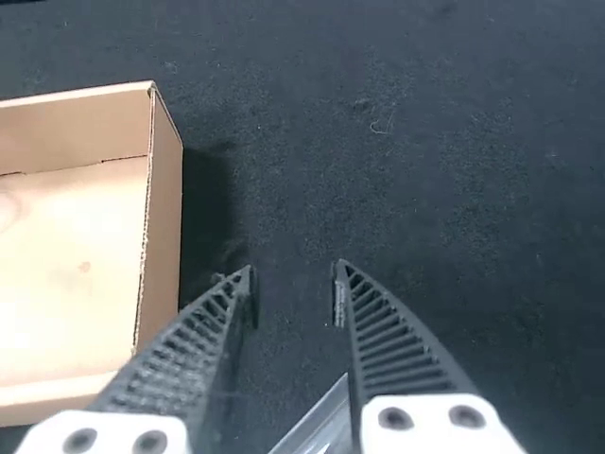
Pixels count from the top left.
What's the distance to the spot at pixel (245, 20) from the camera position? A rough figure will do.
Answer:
About 32 cm from the camera.
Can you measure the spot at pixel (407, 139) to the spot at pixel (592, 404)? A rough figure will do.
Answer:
Around 15 cm.
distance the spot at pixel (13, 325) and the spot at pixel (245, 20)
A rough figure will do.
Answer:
It comes to 25 cm.
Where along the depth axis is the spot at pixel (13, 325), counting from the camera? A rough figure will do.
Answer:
22 cm.
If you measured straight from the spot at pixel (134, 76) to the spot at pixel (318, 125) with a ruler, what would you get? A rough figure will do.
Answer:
About 14 cm.
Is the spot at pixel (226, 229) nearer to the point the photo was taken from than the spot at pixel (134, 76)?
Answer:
yep
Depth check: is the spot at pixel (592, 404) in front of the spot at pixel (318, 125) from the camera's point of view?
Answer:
yep
